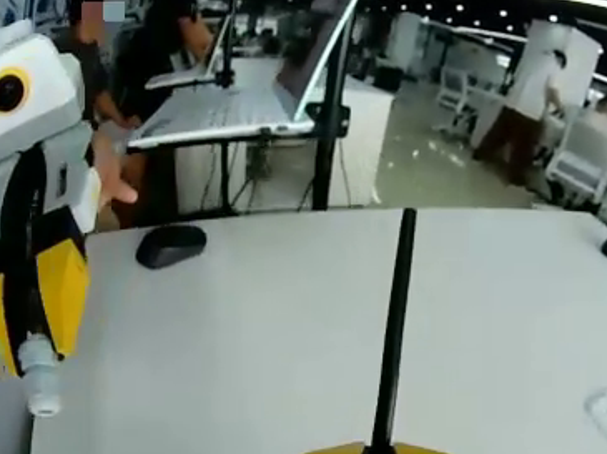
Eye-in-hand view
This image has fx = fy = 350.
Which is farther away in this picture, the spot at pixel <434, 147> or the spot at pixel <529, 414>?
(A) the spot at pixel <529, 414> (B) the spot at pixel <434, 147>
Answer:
(B)
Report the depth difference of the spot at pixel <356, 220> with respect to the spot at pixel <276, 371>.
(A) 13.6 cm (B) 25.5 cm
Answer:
(B)
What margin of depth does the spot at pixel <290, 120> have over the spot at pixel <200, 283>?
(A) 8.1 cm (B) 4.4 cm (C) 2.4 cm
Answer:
(A)
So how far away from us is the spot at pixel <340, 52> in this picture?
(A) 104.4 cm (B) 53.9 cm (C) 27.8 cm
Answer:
(B)
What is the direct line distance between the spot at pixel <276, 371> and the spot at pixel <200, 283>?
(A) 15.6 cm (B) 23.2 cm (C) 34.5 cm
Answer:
(A)
